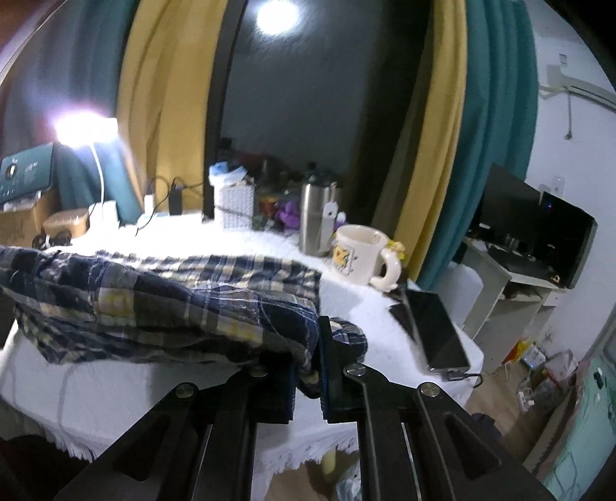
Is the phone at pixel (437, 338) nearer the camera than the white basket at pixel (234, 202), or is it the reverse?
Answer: The phone.
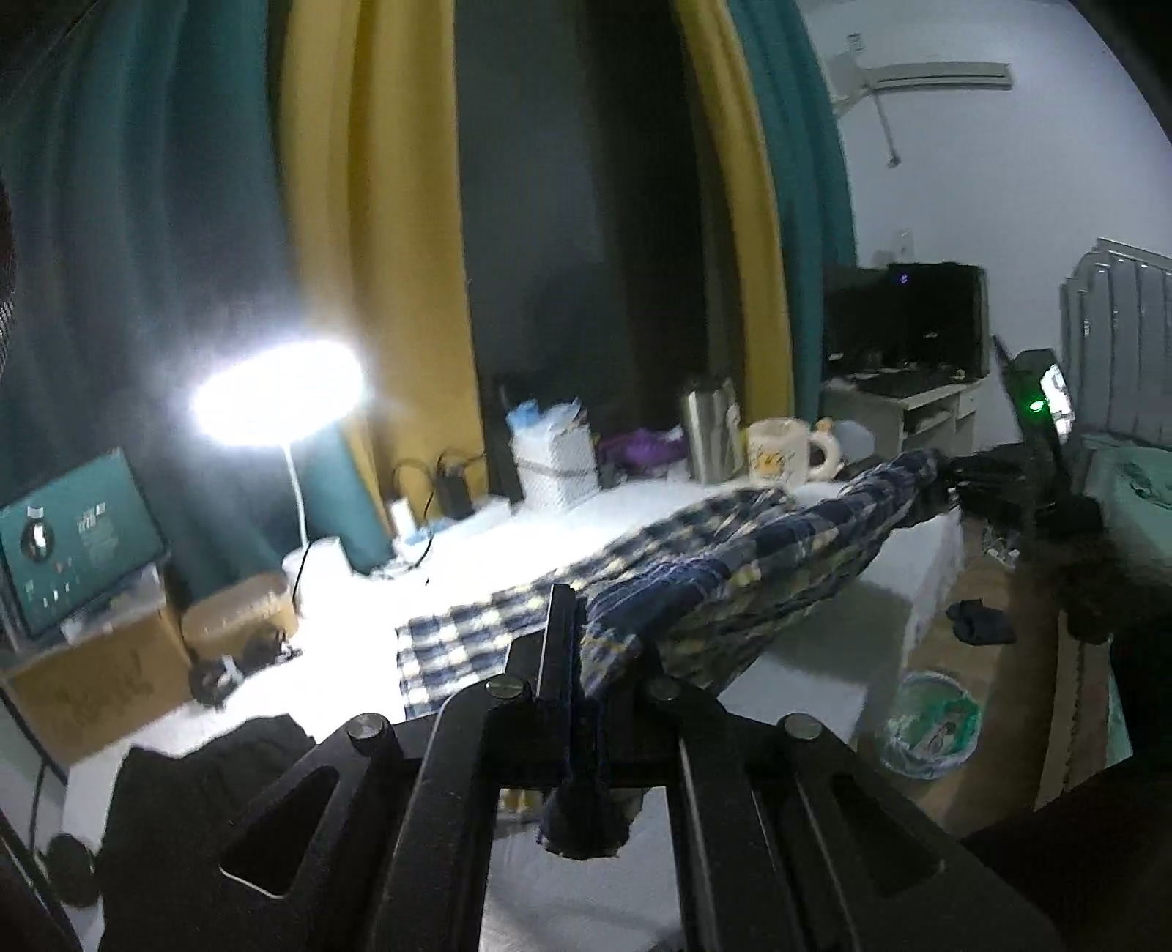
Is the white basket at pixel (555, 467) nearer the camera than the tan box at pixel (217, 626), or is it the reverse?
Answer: The tan box.
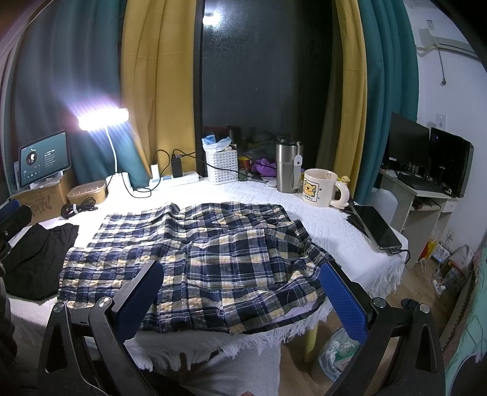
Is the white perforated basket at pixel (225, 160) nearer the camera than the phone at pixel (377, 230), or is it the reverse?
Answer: The phone.
